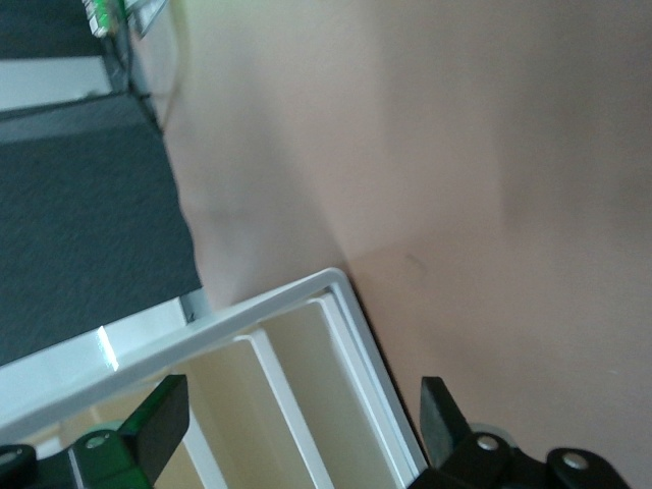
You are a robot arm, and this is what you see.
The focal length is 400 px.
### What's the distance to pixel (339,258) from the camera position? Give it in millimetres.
337

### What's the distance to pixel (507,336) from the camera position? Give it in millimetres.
225

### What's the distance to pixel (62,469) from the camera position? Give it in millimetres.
100

